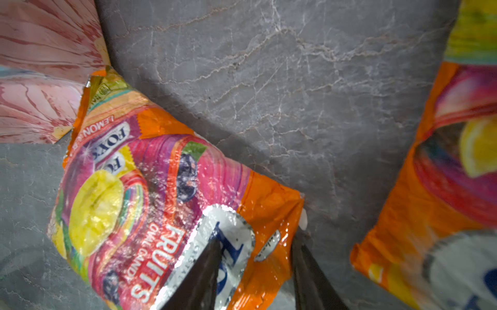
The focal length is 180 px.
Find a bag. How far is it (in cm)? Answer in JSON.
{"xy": [154, 194], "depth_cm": 8.5}
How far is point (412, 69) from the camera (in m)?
0.078
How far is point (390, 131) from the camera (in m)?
0.082
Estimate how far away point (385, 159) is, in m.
0.083
